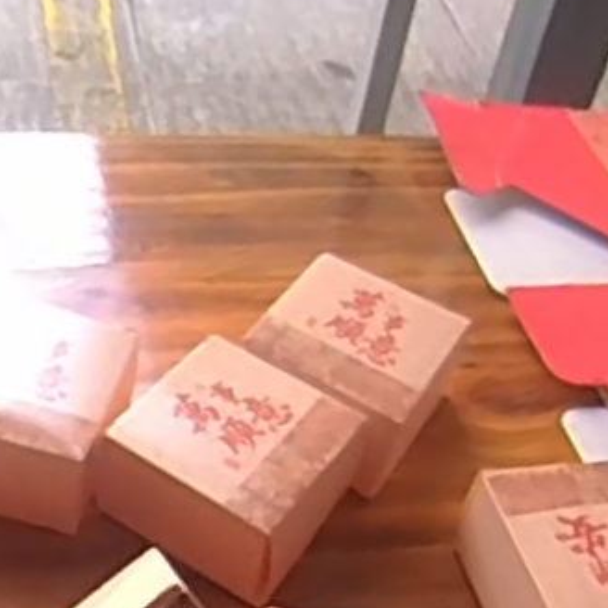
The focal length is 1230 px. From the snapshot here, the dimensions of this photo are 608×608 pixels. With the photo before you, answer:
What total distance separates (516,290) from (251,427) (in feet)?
0.77

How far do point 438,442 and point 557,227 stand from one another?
8.40 inches

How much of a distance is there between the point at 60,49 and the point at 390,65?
1.15m

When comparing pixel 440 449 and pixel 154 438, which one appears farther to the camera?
pixel 440 449

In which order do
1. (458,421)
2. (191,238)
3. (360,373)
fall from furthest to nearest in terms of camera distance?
(191,238) > (458,421) > (360,373)

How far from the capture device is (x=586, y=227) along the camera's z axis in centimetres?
78.4

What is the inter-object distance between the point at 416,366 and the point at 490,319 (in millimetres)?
121

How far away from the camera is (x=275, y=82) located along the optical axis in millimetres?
2442

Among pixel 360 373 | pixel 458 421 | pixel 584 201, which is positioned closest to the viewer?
pixel 360 373

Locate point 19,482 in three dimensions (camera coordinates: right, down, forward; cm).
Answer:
(-12.3, 7.7, 52.5)

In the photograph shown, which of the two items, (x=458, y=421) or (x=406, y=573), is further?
(x=458, y=421)

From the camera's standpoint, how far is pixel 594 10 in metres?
1.22

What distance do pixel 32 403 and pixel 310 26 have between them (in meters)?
2.22

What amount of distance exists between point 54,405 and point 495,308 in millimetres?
285

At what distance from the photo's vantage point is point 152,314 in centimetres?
66.3

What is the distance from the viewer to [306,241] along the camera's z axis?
728 mm

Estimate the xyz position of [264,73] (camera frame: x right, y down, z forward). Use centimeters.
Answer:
(-8.0, -45.7, 246.6)

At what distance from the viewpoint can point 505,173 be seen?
0.80 meters

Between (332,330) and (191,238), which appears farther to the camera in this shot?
(191,238)

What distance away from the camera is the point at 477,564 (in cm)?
55.3

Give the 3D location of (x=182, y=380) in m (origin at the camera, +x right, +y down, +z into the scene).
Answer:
(-0.055, 0.035, 0.553)

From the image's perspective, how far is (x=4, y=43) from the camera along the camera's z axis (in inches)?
92.05

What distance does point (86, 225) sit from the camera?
70.7cm
